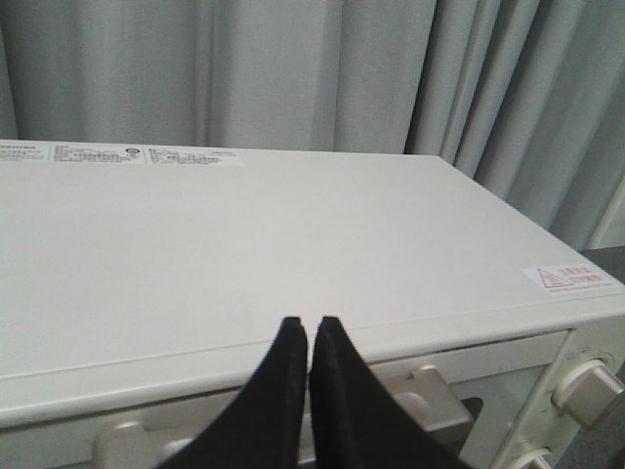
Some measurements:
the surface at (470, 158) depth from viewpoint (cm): 57.4
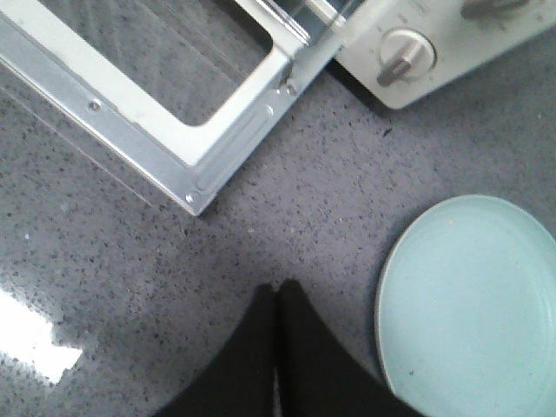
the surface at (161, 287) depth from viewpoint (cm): 26.7
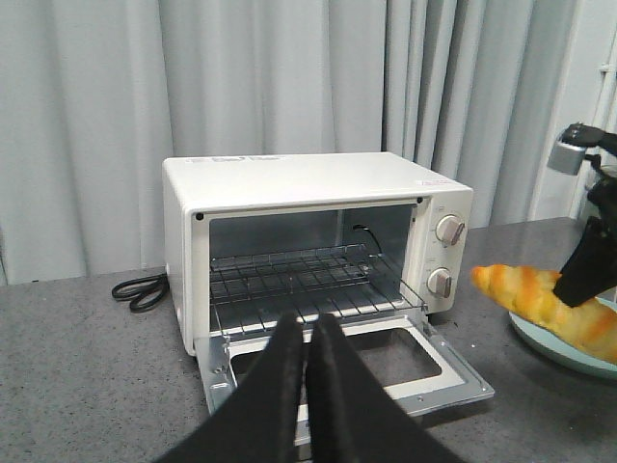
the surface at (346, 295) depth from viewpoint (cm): 66.2
